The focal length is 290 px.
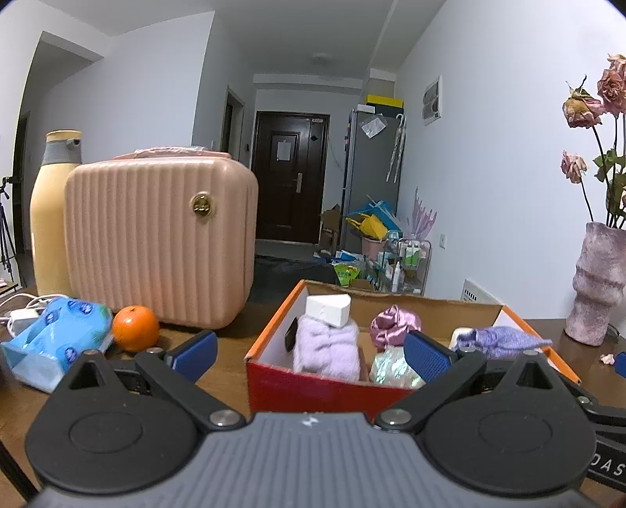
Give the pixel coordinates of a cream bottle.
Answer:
(49, 211)

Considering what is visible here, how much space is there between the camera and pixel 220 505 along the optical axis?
3.3cm

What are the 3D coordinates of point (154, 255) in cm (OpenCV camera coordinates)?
(-20.2, -0.7, 33.8)

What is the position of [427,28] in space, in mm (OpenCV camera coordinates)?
(998, -2011, 1775)

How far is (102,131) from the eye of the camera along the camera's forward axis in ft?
7.142

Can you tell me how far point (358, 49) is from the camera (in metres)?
2.750

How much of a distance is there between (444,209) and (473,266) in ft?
1.773

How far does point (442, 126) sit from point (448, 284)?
3.535ft

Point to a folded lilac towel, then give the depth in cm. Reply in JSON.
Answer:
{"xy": [326, 347], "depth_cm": 24.4}

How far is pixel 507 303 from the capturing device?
0.982 meters

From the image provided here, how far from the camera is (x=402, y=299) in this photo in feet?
1.331

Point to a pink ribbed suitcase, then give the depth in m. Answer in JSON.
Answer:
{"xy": [160, 242], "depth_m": 0.334}

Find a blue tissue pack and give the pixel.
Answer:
(54, 344)

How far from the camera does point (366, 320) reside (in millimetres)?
426

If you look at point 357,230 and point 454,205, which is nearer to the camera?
point 454,205

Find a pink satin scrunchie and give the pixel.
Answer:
[395, 324]

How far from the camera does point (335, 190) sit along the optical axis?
4.483m

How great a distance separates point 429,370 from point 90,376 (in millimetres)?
129

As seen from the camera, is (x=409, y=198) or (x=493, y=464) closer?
(x=493, y=464)

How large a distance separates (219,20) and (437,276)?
3041 mm

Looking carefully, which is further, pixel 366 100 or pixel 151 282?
pixel 366 100

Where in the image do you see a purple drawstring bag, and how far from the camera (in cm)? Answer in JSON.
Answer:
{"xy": [500, 343], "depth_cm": 22.7}

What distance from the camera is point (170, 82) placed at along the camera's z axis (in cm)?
209.4
